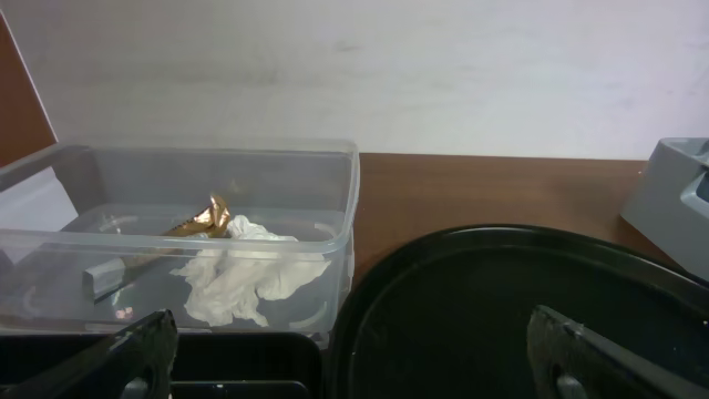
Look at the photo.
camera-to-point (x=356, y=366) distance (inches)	10.6
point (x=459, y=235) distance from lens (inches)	15.4
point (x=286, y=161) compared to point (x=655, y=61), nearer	point (x=286, y=161)
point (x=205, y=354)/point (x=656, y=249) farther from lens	point (x=656, y=249)
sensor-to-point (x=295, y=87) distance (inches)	22.7
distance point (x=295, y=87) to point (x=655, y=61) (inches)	21.8
